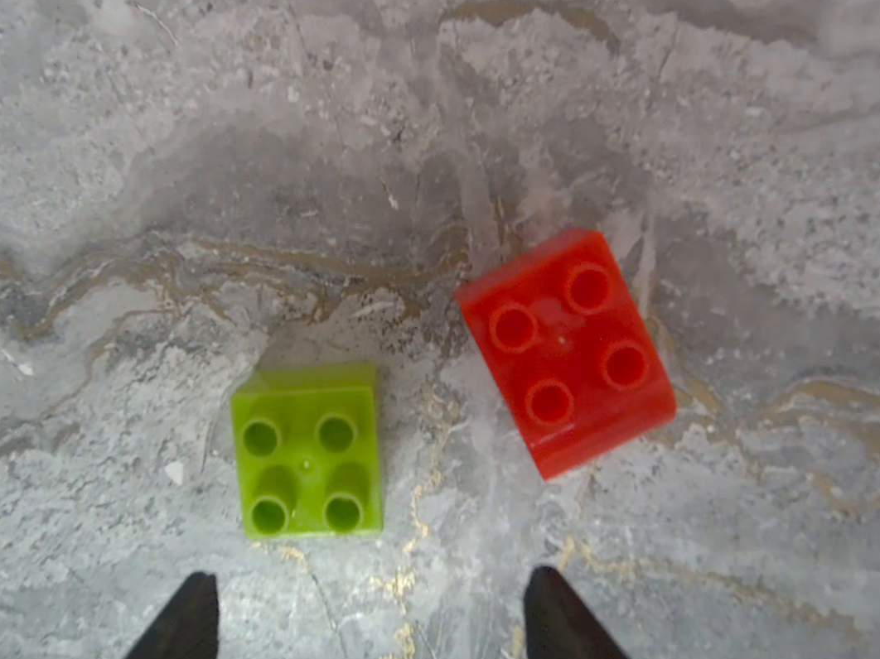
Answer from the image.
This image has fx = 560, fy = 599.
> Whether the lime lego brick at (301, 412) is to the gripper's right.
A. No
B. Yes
A
